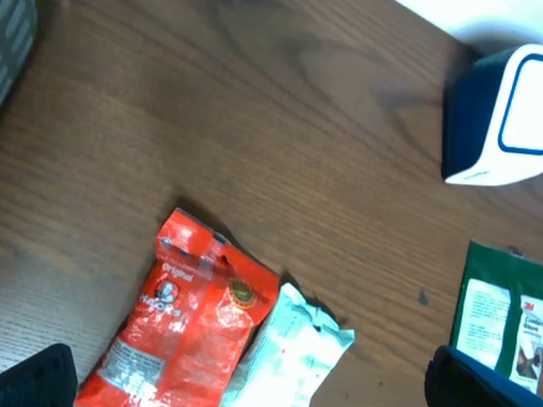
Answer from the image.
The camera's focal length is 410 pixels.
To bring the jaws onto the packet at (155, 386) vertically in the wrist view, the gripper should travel 0.165 m down.
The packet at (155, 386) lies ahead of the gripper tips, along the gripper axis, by 0.143 m.
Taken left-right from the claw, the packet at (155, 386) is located 0.068 m left.
